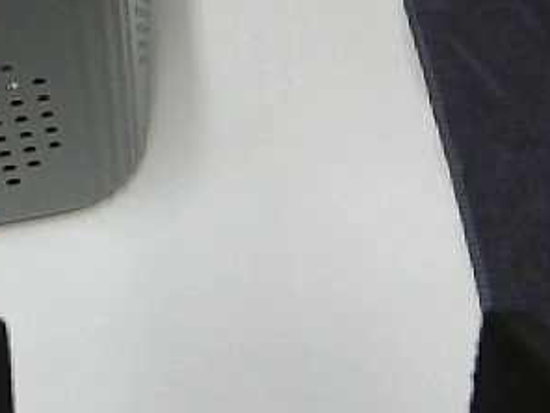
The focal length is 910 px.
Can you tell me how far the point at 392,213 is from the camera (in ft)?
1.44

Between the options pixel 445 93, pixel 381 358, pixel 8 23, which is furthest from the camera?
pixel 445 93

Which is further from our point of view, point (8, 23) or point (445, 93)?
point (445, 93)

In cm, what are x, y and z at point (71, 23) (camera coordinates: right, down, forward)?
(-7.4, -6.7, 32.8)

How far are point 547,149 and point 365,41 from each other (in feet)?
0.37

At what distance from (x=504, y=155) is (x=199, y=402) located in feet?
0.64

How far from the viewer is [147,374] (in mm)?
388

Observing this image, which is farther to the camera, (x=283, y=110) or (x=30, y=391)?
(x=283, y=110)

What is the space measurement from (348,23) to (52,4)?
23.2cm

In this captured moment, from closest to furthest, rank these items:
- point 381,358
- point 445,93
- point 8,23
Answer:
point 8,23 < point 381,358 < point 445,93

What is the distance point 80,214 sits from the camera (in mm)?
432

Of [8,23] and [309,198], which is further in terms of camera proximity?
[309,198]

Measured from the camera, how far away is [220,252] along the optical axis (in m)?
0.42

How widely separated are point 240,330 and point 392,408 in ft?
0.23

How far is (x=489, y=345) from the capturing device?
11.6 centimetres

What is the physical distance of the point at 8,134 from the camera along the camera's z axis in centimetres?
36.7

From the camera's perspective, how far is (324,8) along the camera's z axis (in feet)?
1.70

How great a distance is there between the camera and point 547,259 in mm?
426

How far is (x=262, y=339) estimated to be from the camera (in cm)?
39.8

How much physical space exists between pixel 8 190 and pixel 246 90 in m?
0.14

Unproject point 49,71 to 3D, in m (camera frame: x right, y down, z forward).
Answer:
(-0.086, -0.051, 0.343)

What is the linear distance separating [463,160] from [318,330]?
4.74 inches

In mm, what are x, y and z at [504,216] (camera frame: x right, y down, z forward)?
(108, 4, 439)
